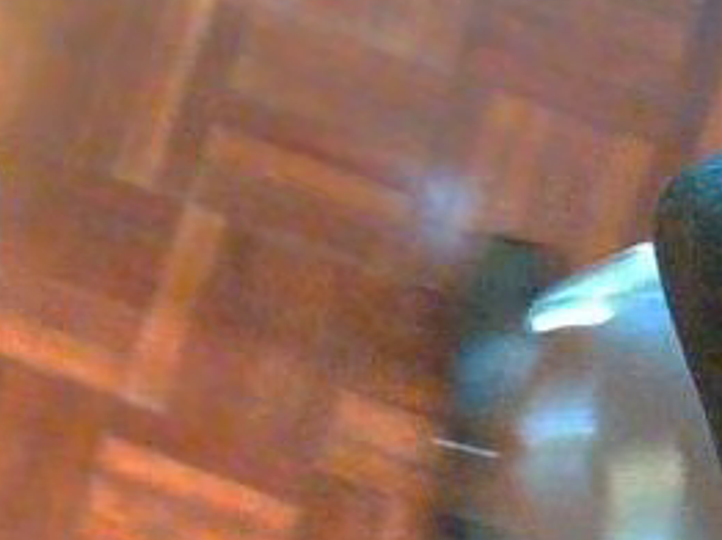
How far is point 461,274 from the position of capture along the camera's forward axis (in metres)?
0.693

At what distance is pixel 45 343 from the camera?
27.02 inches

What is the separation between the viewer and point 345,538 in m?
0.717

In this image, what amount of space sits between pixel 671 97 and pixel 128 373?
372 mm

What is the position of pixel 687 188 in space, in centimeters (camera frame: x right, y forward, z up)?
(2.9, 10.4, 0.8)

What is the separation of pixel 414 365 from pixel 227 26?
0.238 m

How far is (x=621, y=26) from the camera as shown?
67.4 centimetres

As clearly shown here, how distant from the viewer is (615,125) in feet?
2.242

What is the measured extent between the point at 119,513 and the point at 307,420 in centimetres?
13.2

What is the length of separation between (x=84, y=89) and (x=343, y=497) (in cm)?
30.0

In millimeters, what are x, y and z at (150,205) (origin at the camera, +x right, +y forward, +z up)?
(-132, 677, 40)

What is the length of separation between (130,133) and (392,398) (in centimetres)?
22.9

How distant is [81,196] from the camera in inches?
26.53

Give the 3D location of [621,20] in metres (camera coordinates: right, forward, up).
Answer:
(0.155, 0.673, 0.151)

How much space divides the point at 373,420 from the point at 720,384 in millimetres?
612

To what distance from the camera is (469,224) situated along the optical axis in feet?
2.259

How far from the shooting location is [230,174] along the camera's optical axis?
67.6 centimetres

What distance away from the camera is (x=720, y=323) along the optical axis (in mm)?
98
